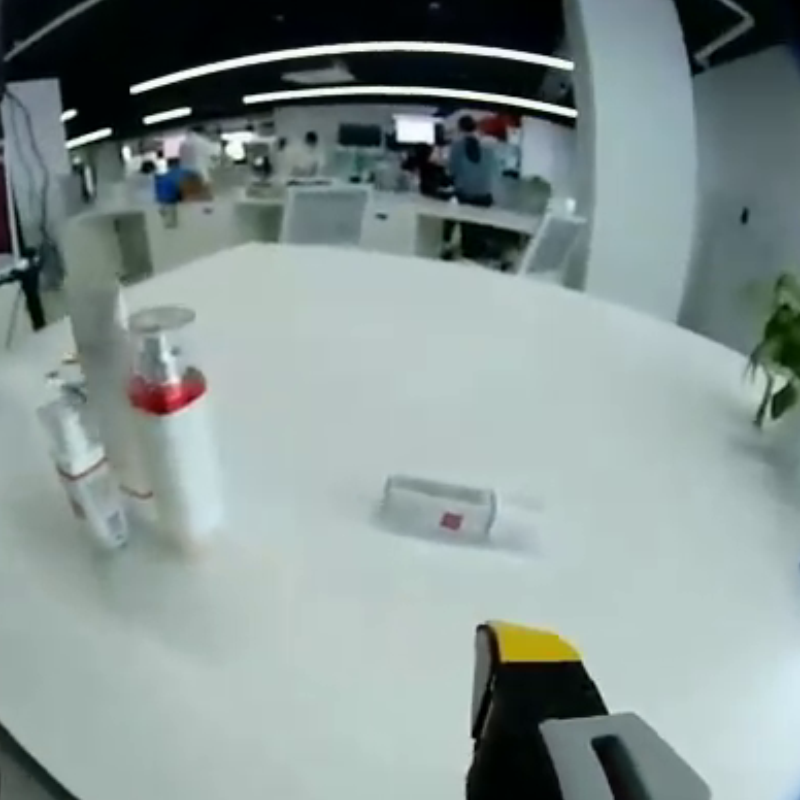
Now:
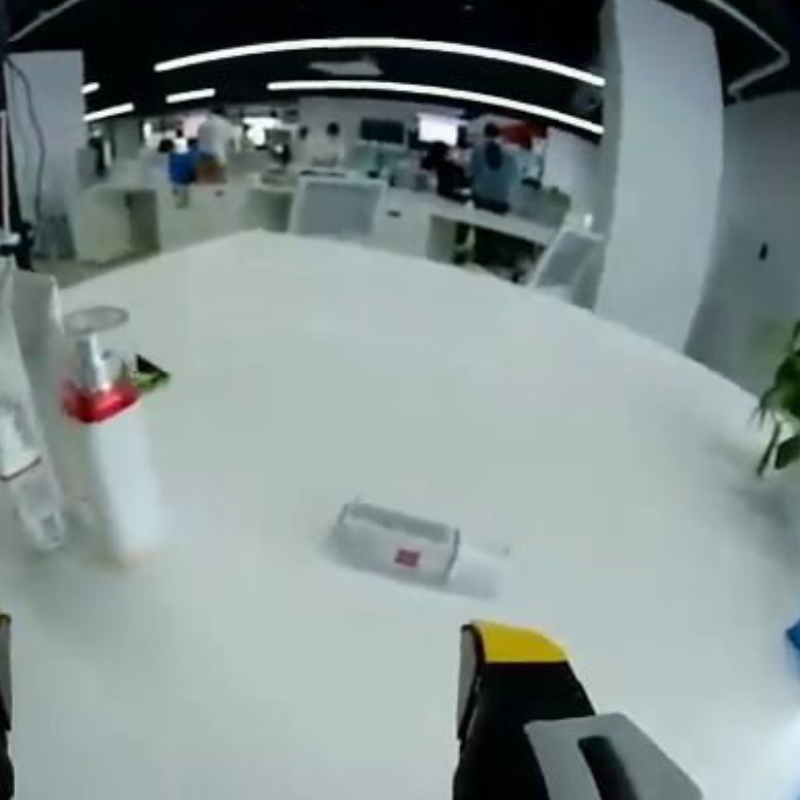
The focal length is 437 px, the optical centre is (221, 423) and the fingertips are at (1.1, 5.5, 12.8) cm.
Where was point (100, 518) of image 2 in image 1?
[166, 511]
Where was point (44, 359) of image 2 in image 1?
[107, 359]
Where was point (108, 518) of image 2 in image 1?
[177, 509]
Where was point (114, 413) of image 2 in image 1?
[183, 405]
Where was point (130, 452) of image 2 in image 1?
[196, 444]
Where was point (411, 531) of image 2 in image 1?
[452, 497]
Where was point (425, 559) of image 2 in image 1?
[467, 521]
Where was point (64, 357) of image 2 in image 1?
[131, 355]
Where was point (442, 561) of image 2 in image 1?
[482, 522]
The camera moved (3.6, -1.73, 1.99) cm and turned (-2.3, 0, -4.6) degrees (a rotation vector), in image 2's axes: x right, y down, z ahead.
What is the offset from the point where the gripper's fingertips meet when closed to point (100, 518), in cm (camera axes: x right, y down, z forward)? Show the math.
In image 1: (166, 511)
Lens distortion: too large to triangulate
Estimated depth: about 26.0 cm
Right of the camera: about -7.6 cm
Down from the camera: about 5.9 cm
Offset = (right, down, depth) - fingertips = (-7.6, 5.9, 26.0) - (1.1, 5.5, 12.8) = (-8.7, 0.4, 13.2) cm
If I closed now, would that point be between the fingertips? no
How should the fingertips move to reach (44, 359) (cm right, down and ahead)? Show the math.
In image 1: (107, 359)
Lens distortion: too large to triangulate
Estimated depth: about 23.4 cm
Right of the camera: about -10.2 cm
Down from the camera: about -3.7 cm
Offset = (right, down, depth) - fingertips = (-10.2, -3.7, 23.4) - (1.1, 5.5, 12.8) = (-11.3, -9.2, 10.6) cm
If I closed now, would that point be between the fingertips? no
